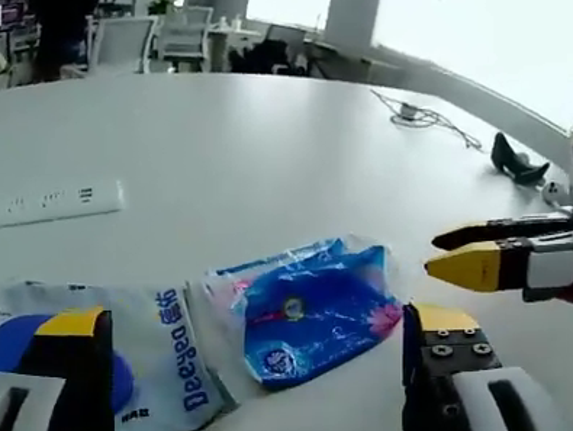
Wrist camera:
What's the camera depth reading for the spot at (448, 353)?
0.082m
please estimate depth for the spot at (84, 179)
0.298m
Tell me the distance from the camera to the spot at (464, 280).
0.159m
